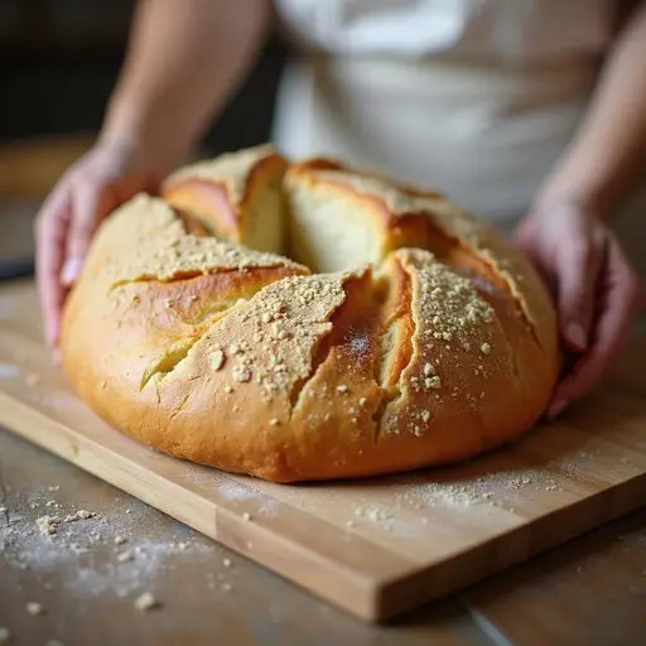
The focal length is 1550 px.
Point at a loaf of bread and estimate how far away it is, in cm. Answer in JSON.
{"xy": [308, 324], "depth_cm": 95.6}
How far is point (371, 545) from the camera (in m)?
0.882
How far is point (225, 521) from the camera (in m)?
0.913
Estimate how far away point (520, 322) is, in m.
1.027
